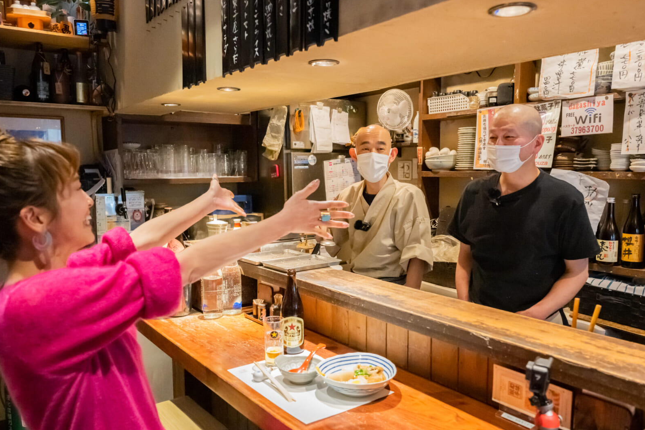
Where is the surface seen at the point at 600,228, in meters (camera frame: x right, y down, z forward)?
(1.77, 0.08, 3.05)

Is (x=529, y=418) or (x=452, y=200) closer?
(x=529, y=418)

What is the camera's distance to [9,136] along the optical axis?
1.18 metres

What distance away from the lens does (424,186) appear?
4044mm

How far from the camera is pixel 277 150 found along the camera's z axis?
385cm

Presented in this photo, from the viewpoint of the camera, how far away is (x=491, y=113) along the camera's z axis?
3403 millimetres

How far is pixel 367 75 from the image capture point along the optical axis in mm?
2336

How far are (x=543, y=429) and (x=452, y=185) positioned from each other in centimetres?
310

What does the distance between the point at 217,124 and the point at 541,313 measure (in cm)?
290

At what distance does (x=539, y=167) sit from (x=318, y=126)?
1695mm

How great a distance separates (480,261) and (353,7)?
1427 millimetres

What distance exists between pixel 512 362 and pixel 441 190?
2932 mm

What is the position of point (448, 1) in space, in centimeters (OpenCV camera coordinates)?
(34, -57, 130)

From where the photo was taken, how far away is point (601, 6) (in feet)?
4.30

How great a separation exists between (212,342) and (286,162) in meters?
1.97

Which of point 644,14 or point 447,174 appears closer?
point 644,14

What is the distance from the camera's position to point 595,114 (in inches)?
115

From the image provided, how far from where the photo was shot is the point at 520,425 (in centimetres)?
141

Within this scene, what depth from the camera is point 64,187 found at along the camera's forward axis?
1206 millimetres

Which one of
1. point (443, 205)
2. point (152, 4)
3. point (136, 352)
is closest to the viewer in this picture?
point (136, 352)

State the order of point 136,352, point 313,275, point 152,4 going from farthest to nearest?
point 152,4
point 313,275
point 136,352

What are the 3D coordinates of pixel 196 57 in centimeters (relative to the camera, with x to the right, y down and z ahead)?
(-65, -81, 249)

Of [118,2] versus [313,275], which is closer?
[313,275]
